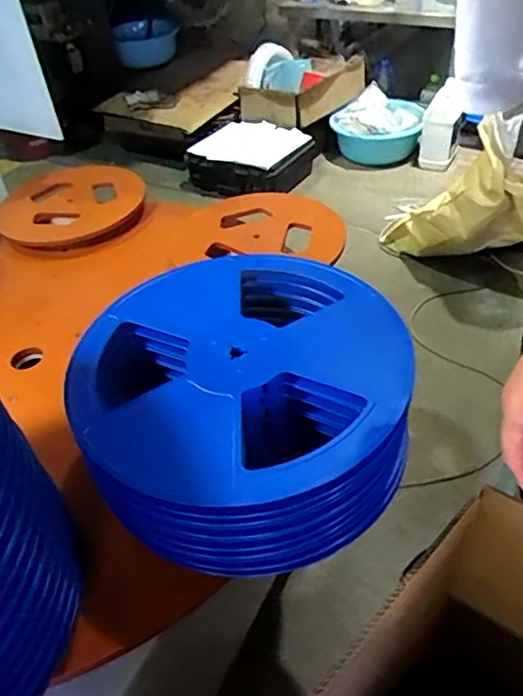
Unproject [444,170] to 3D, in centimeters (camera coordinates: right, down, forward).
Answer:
(68.4, -66.4, 217.3)

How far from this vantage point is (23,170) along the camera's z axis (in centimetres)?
261.9

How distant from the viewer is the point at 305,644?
0.99 meters

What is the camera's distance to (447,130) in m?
2.16

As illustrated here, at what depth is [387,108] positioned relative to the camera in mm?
2275

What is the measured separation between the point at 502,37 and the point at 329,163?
198.3 cm

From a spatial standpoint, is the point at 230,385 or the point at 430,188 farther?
the point at 430,188

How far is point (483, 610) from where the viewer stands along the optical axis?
0.66 m

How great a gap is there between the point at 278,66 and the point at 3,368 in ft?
6.57

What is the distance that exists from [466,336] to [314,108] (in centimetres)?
118.2

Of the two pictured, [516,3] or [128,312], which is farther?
[128,312]

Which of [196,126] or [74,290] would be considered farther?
[196,126]

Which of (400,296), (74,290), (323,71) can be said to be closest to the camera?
(74,290)

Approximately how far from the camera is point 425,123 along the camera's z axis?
7.116 ft

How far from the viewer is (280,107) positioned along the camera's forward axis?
2213mm

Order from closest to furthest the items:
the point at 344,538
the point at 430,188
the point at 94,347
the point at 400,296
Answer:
the point at 344,538 → the point at 94,347 → the point at 400,296 → the point at 430,188

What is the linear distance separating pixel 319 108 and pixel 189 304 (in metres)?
1.91

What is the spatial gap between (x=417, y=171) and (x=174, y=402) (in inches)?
75.13

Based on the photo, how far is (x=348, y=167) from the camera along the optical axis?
2212 millimetres

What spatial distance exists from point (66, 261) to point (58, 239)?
40 mm

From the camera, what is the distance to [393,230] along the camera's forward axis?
5.962ft

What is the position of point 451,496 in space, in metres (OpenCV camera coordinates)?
(0.377, 0.295, 1.145)

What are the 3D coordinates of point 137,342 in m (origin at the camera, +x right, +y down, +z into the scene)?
(-0.133, -0.006, 0.619)
